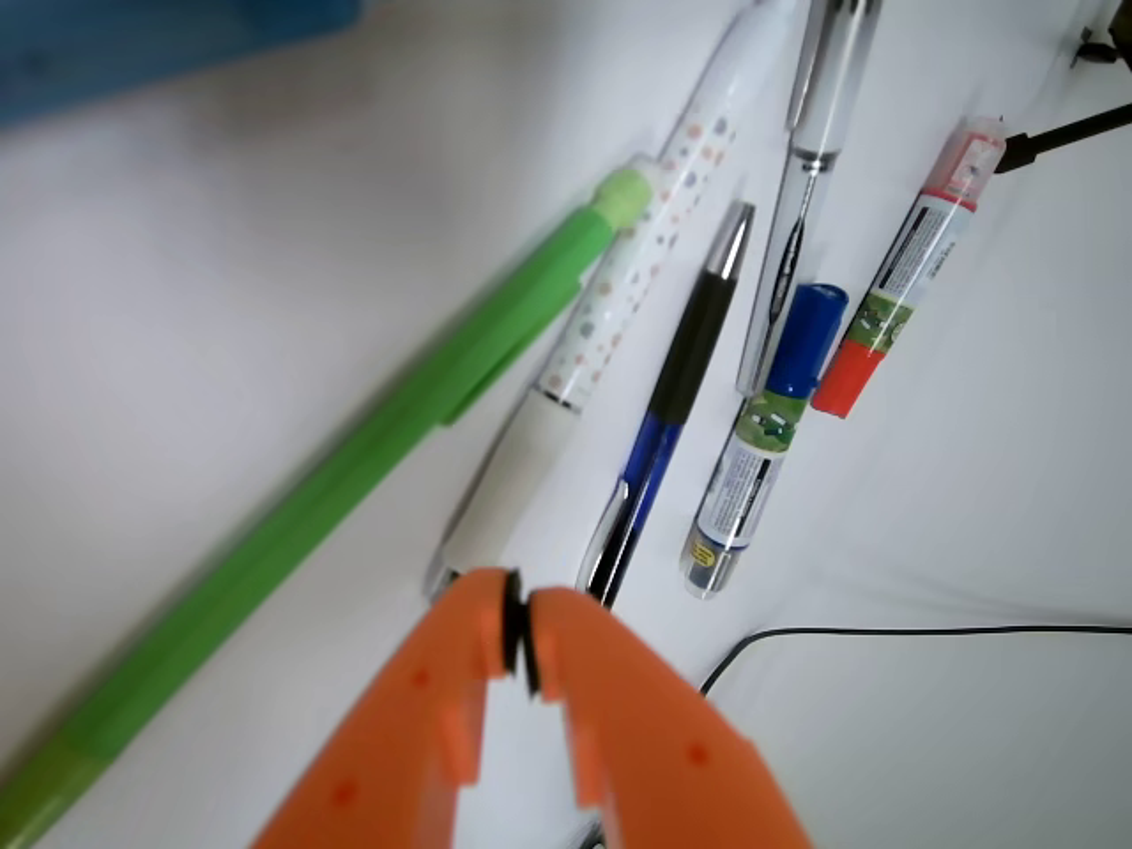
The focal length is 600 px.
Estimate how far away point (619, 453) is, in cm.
16.3
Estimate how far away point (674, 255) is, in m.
0.13
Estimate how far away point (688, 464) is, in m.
0.21
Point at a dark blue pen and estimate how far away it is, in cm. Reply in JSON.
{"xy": [694, 344], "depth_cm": 15.0}
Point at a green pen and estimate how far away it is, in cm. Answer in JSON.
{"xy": [462, 367], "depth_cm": 9.3}
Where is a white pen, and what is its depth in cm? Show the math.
Position in the image: (533, 443)
Opposite edges: (592, 279), (640, 306)
Apparent span = √((640 − 592)² + (306 − 279)²) = 55 px
True span ≈ 1.0 cm
Depth = focal length × true span / apparent span = 600 × 1.0 / 55 = 10.9 cm
